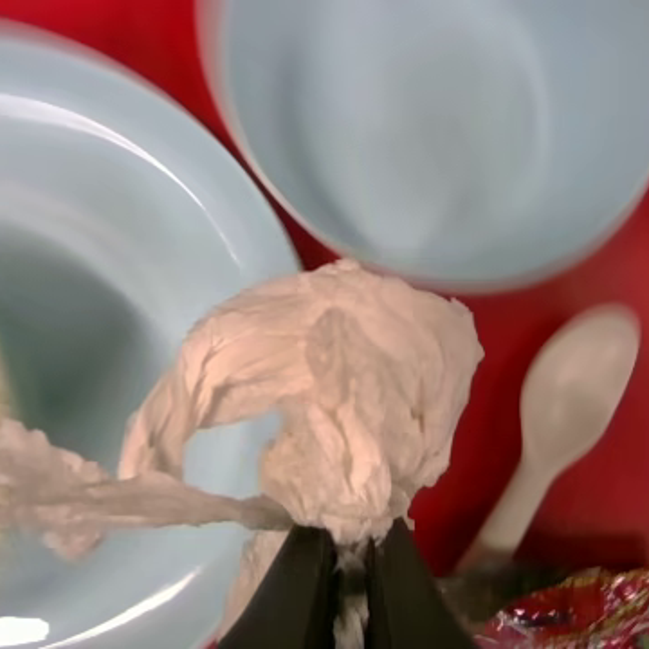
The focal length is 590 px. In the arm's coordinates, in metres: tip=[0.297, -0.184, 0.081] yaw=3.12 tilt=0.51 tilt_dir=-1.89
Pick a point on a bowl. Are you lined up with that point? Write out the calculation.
Bowl: at (449, 123)
Spot straight below the gripper: (307, 446)
Error right in the image ≈ 0.043 m
Error up in the image ≈ 0.102 m
Image right, in the arm's axes = (cos(yaw), sin(yaw)) = (cos(3.12), sin(3.12)) = (-1.000, 0.022)
Image up, in the arm's axes = (-sin(yaw), cos(yaw)) = (-0.022, -1.000)
Move = error right × image right + error up × image up = 0.043 × (-1.000, 0.022) + 0.102 × (-0.022, -1.000) = (-0.045, -0.101) m
Goal = tip + move = (0.297, -0.184) + (-0.045, -0.101) = (0.252, -0.285) m
Length of the move = √((-0.045)² + (-0.101)²) = 0.111 m
Lined up (within 0.02 m)? 0.111 ≥ 0.02, so no
